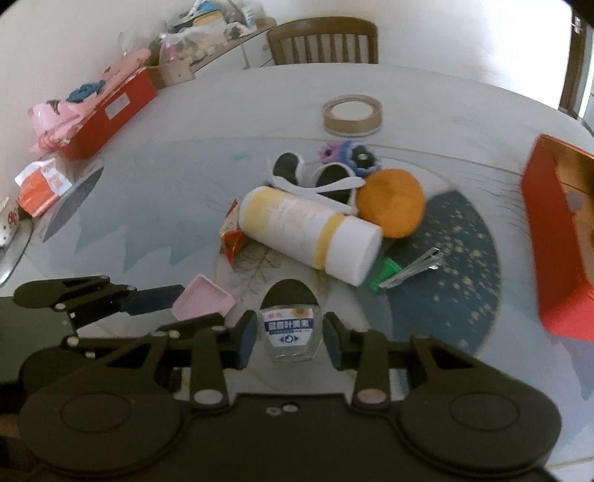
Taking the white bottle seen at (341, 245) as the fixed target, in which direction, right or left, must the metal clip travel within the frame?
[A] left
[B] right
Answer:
[A] left
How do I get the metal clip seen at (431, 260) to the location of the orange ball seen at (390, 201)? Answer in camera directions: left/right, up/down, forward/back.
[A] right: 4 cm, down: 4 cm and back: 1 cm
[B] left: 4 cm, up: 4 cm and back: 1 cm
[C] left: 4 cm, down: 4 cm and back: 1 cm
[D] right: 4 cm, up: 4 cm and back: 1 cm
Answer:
[B] left: 4 cm, up: 4 cm and back: 1 cm
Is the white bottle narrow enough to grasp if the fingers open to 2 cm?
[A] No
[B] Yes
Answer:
[A] No
